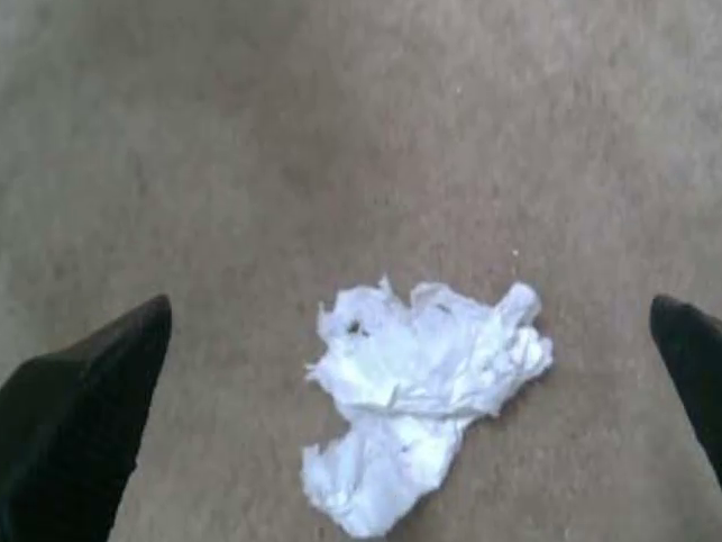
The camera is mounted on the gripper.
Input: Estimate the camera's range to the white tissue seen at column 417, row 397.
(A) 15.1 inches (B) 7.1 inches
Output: (B) 7.1 inches
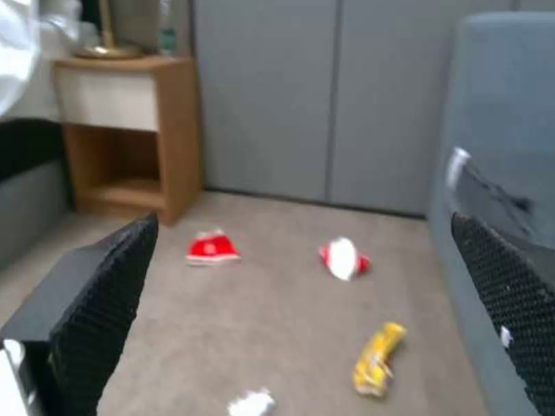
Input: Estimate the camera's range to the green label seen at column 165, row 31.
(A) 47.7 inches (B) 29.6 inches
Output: (A) 47.7 inches
